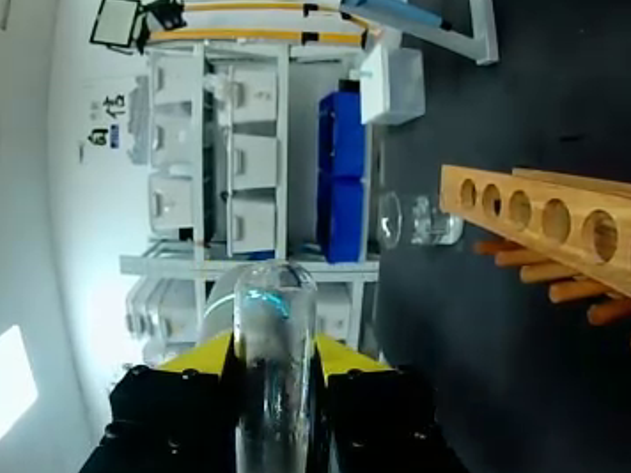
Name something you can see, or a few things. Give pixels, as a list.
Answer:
- tube (272, 461)
- rack (605, 240)
- beaker (410, 222)

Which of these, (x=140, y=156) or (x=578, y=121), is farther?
(x=140, y=156)

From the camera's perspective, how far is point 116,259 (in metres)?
2.357

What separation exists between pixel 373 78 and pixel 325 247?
169.7 cm

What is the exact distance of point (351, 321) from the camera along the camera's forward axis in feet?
6.665

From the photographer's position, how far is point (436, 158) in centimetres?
47.5

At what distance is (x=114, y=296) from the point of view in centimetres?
241.8

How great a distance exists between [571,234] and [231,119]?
1704 millimetres

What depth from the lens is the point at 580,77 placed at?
0.199 meters

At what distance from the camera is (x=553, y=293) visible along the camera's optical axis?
0.526 ft

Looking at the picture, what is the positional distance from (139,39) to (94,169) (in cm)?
114.9

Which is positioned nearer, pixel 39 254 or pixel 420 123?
pixel 420 123

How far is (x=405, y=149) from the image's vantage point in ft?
1.947

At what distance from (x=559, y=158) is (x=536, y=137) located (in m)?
0.034

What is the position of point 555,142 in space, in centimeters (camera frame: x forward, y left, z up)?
(24.1, -18.9, 6.7)

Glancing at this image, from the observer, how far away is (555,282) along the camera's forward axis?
0.248 metres

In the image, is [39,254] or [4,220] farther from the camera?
[39,254]

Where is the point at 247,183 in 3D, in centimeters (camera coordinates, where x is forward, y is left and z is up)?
(172.8, 32.0, 25.0)
